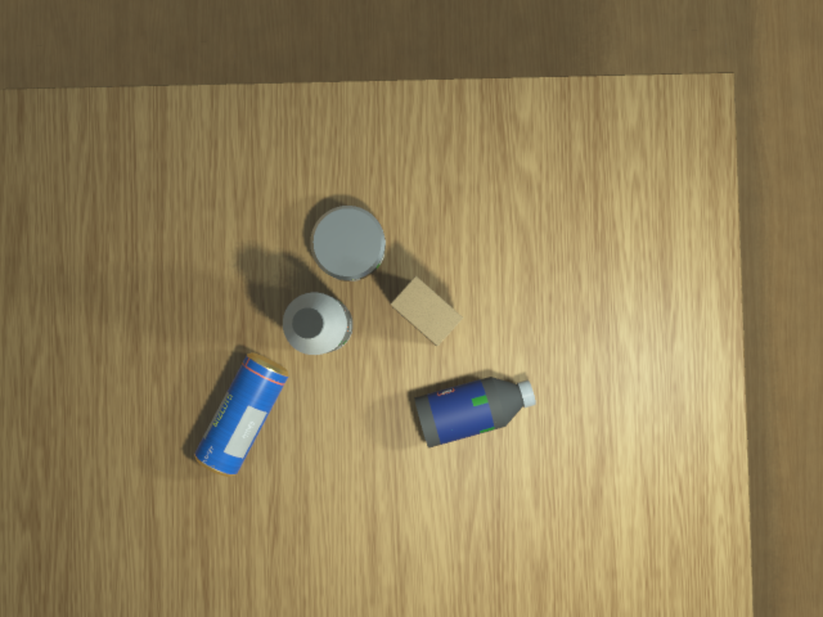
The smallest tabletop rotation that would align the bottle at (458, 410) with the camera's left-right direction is 15 deg.
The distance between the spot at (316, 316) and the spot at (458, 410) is 20cm.
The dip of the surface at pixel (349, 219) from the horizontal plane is 0 deg.
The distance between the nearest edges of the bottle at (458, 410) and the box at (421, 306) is 5cm.
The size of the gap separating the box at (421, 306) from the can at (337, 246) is 4cm.
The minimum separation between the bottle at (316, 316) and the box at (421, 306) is 5cm.
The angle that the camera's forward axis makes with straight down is 2 deg.
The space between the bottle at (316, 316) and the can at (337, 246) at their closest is 2cm.
